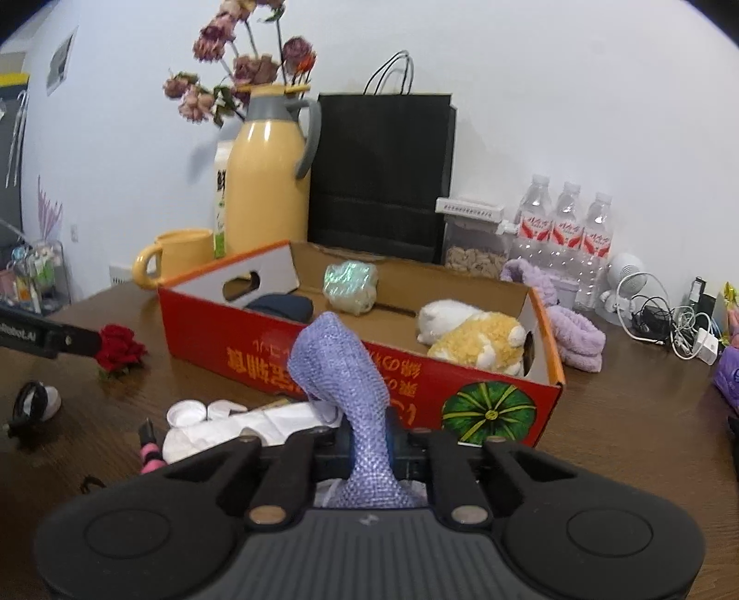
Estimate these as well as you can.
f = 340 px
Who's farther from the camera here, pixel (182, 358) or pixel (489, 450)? My answer is pixel (182, 358).
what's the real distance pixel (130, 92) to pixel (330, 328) Around 133.4 centimeters, point to point.
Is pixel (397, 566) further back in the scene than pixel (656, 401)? no
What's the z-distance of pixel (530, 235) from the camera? I'd estimate 55.1 centimeters.
